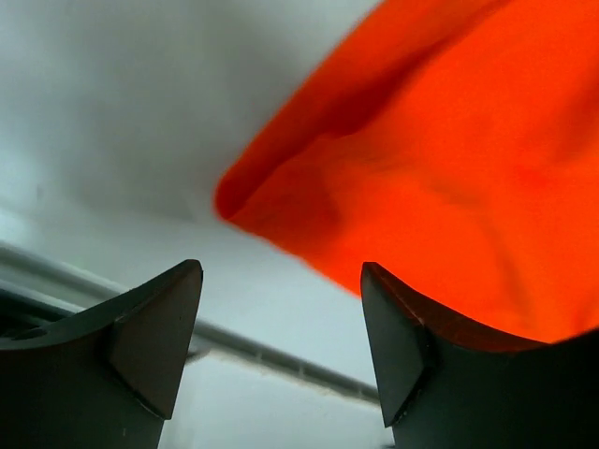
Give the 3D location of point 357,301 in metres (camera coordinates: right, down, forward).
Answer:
(0.039, 0.045, 0.224)

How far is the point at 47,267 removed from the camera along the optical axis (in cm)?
19.3

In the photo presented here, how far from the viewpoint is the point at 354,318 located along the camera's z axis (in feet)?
0.790

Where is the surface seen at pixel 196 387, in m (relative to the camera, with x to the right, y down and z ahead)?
(-0.085, 0.141, 0.323)

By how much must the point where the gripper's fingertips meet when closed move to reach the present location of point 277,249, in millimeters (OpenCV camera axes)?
(-2, -6, 34)

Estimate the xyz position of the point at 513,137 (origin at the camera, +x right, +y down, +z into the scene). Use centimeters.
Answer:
(8.1, -3.3, 13.4)

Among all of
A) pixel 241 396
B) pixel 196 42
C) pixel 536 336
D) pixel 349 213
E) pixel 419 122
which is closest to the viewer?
pixel 196 42

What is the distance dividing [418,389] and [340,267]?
0.115 meters

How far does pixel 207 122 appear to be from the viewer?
0.127 metres

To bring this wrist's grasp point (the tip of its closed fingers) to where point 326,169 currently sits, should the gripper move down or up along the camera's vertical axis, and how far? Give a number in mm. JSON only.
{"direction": "up", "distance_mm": 40}

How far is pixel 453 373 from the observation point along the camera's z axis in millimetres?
63

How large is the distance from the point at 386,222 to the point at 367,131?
5.1 cm

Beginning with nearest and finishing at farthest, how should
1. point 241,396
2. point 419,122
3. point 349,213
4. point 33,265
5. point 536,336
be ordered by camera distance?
point 419,122
point 349,213
point 33,265
point 536,336
point 241,396

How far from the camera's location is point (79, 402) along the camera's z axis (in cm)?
6.8

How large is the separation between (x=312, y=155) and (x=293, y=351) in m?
0.188

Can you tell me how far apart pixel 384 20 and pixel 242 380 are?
289 millimetres

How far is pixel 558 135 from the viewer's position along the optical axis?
13.2 centimetres

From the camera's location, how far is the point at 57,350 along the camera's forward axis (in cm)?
6.2

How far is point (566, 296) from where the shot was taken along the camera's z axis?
0.717 feet

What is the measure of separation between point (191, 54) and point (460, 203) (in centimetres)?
12.2

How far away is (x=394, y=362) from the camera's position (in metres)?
0.100

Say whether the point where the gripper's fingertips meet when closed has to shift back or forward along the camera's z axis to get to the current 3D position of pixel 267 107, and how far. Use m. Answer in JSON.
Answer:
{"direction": "back", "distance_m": 0.026}

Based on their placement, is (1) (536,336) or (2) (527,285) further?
(1) (536,336)

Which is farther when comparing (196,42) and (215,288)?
(215,288)

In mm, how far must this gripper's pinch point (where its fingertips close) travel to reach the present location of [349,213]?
41

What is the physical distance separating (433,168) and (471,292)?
10.6 centimetres

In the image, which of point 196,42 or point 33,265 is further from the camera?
point 33,265
